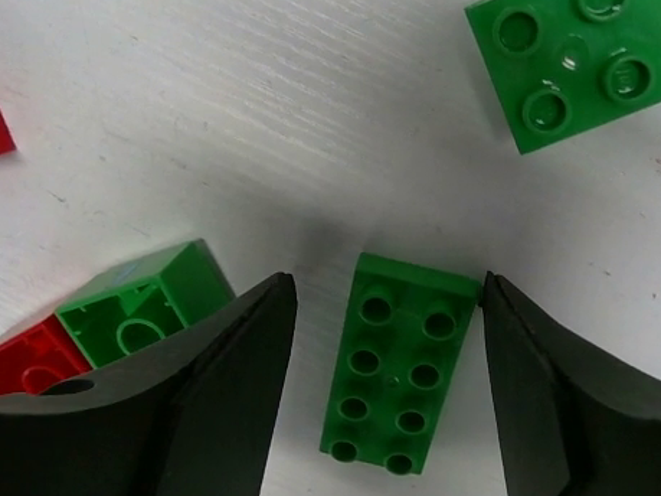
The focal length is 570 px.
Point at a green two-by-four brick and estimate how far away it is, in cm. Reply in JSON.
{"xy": [396, 369], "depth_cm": 15.2}
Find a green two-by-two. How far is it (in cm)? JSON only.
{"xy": [595, 29], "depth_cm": 10.2}
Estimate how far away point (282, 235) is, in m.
0.15
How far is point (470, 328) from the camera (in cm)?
15.4
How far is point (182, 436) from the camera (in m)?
0.08
